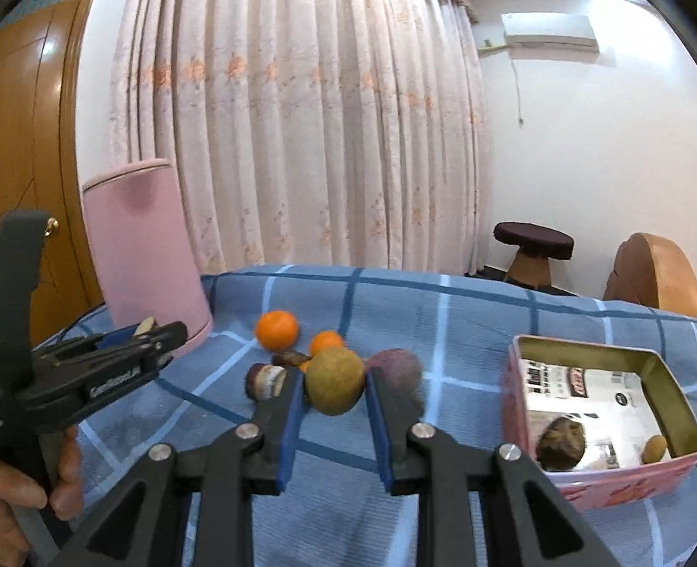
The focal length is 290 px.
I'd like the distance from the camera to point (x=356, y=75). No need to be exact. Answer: around 110 centimeters
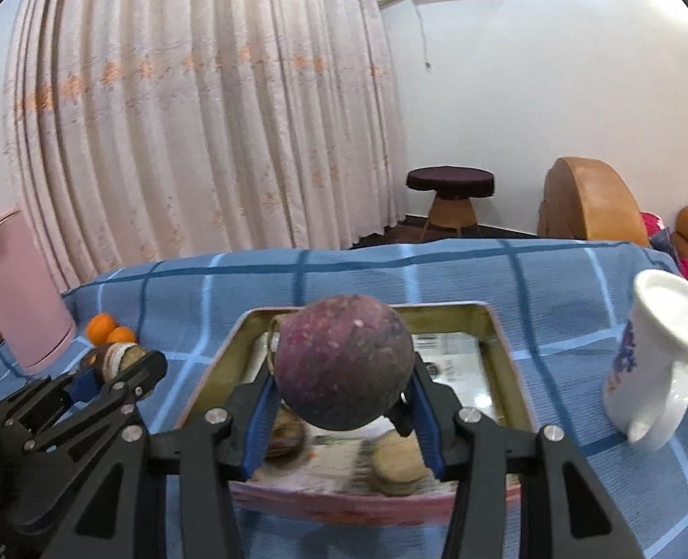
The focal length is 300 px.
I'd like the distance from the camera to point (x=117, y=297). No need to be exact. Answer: around 32 centimeters
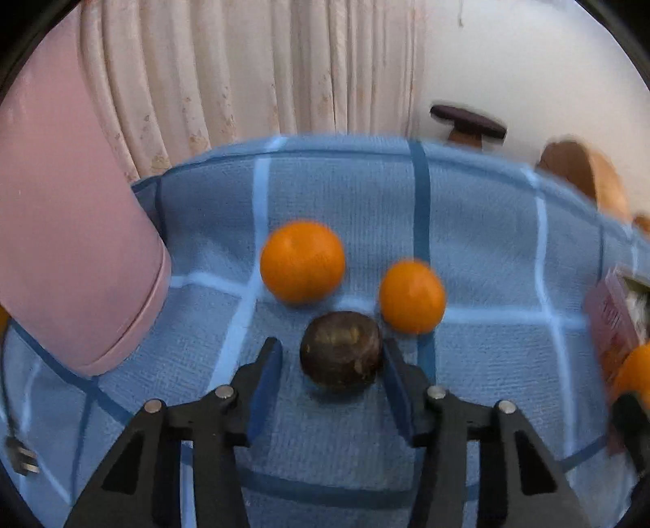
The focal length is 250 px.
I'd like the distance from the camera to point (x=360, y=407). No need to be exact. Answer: around 11 centimeters
